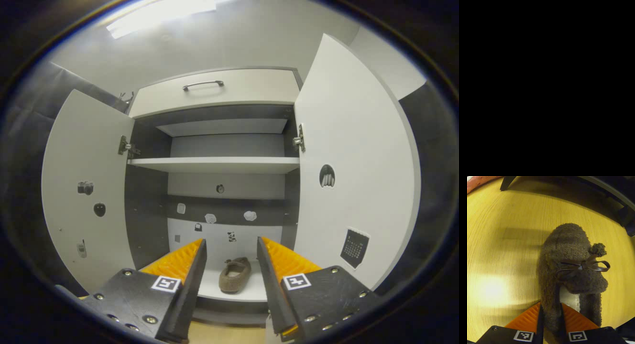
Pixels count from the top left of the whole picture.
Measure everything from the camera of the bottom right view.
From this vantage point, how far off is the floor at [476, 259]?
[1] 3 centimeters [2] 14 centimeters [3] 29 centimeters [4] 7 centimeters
[2] 14 centimeters

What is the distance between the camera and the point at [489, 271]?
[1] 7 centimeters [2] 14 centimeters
[2] 14 centimeters

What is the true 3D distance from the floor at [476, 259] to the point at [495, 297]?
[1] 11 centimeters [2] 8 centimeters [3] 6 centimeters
[2] 8 centimeters

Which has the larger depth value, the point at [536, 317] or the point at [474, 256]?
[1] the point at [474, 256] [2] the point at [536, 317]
[1] the point at [474, 256]

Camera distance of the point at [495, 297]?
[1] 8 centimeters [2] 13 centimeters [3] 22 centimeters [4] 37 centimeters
[2] 13 centimeters

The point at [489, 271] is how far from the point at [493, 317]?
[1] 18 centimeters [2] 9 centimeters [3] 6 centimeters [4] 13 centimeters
[2] 9 centimeters

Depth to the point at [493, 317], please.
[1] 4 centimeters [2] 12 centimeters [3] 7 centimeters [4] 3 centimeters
[2] 12 centimeters

